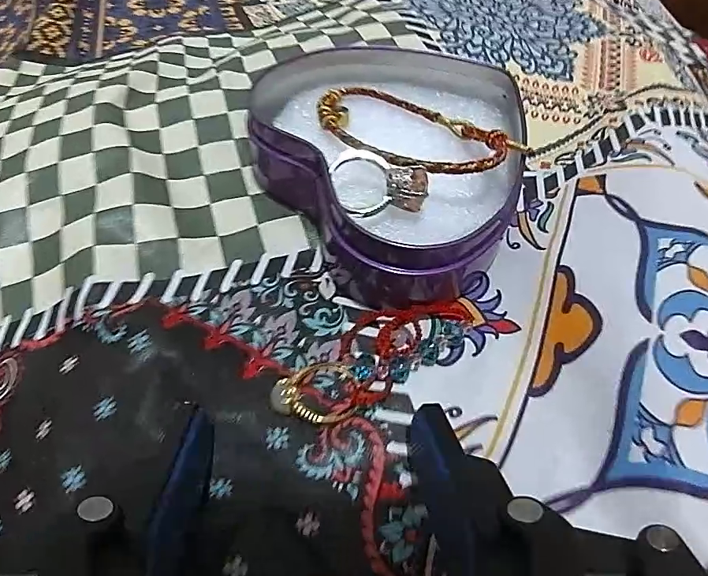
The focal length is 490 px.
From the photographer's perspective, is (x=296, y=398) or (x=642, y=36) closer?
(x=296, y=398)

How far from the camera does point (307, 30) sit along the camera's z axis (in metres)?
0.24

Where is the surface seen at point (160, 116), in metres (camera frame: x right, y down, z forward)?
(-0.082, -0.074, 0.187)

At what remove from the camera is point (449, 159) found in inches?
6.08

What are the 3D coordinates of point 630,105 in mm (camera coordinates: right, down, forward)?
(124, -81, 180)

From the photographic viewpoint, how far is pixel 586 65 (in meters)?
0.21

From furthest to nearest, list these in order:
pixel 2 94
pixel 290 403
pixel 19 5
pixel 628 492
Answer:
pixel 19 5, pixel 2 94, pixel 290 403, pixel 628 492

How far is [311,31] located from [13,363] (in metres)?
0.21

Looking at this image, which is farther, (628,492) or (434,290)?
(434,290)

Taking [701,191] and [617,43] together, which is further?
[617,43]

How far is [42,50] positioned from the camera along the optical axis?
0.740 feet

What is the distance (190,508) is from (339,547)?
0.04 m

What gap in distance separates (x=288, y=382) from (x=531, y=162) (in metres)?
0.13

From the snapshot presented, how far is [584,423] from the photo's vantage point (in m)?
0.11

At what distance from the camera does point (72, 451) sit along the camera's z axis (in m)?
0.11

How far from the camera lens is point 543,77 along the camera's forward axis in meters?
0.22

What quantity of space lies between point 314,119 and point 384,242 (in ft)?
0.21

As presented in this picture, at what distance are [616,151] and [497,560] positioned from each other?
0.16 m

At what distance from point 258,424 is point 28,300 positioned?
9.6 cm

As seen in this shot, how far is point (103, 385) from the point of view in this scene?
0.12 meters

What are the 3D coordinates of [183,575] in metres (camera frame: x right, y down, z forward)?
(-0.039, 0.068, 0.094)

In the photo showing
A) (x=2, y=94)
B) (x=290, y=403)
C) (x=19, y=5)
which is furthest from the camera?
(x=19, y=5)

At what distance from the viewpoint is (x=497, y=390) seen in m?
0.13
